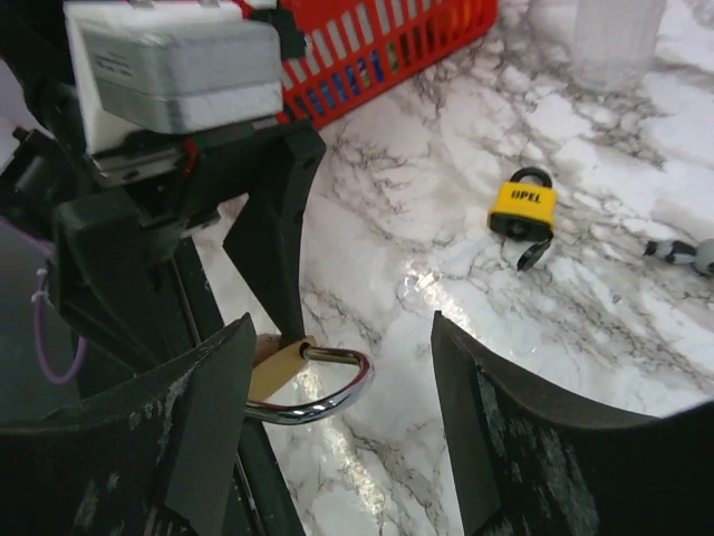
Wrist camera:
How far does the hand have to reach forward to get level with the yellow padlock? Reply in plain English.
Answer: Projected onto the approach axis, the distance from the fingertips to the yellow padlock comes to 0.168 m.
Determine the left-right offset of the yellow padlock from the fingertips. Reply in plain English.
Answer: The left/right gap between the gripper fingers and the yellow padlock measures 0.131 m to the right.
